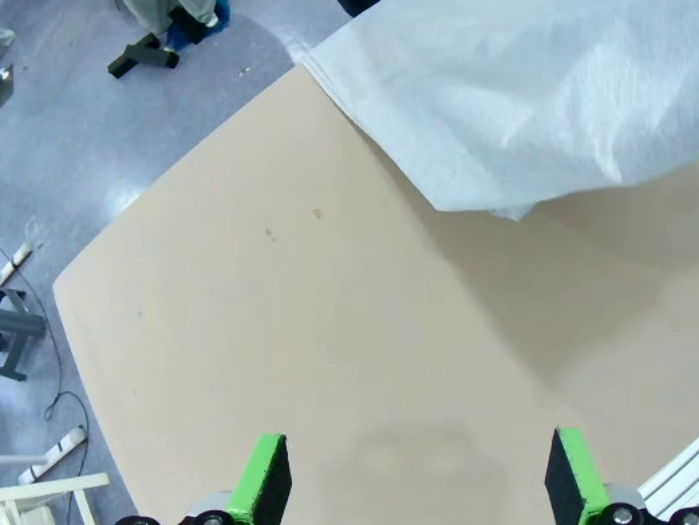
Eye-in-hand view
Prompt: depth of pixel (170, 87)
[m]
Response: Maybe 1.84 metres.

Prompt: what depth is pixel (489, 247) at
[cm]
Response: The depth is 44 centimetres.

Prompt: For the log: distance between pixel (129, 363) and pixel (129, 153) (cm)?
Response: Somewhere around 155 centimetres.

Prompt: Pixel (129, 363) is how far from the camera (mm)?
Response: Looks like 529 millimetres.

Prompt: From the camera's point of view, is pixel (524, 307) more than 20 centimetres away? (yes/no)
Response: yes

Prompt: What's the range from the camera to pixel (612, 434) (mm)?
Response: 361 millimetres from the camera.

